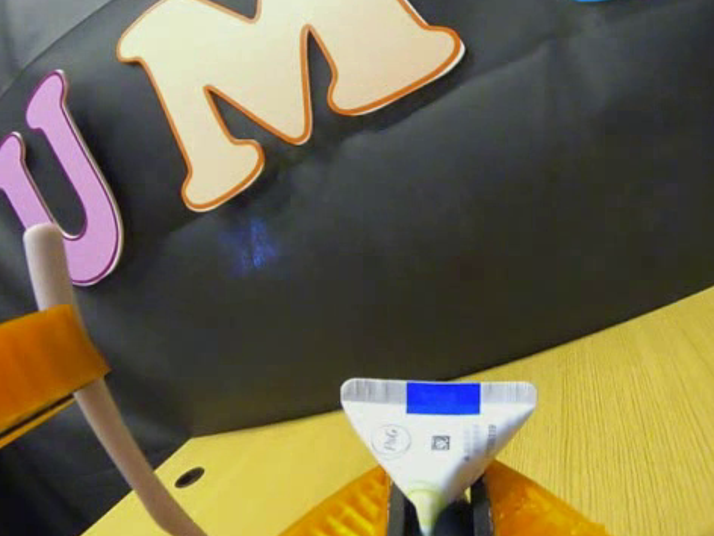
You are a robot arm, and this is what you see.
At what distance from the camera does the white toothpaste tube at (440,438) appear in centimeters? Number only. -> 11.6
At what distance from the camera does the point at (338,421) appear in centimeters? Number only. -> 56.2
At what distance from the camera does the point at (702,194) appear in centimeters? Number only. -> 38.7
